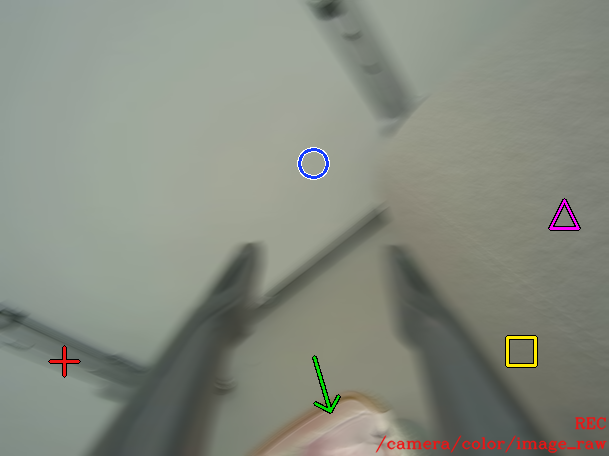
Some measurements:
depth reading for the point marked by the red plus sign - 773 millimetres
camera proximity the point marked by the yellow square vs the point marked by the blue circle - the point marked by the yellow square
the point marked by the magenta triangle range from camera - 194 millimetres
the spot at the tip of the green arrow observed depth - 469 millimetres
